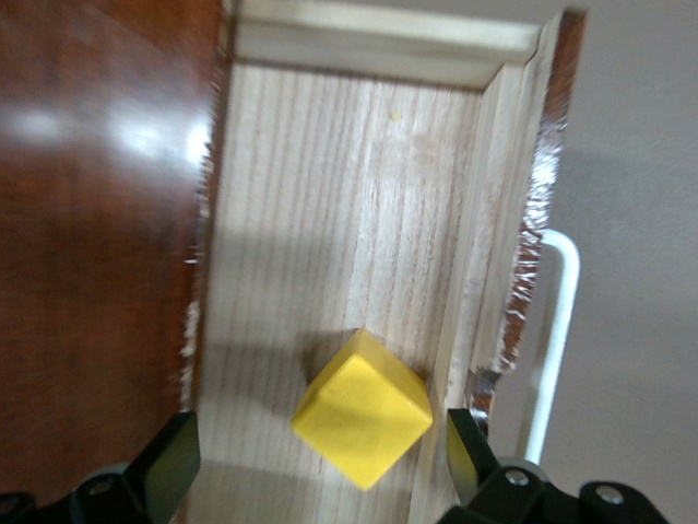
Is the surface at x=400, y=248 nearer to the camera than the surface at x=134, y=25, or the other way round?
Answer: The surface at x=134, y=25.
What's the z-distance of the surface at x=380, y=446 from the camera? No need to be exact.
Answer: 19 cm.
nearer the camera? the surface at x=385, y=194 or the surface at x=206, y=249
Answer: The surface at x=206, y=249.
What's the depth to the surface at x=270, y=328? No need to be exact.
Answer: 24 cm.
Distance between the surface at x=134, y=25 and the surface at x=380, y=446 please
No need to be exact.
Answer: 19 cm.
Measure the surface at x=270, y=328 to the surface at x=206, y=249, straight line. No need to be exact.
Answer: 9 cm.
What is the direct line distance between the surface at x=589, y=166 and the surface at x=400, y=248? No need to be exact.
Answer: 20 cm.
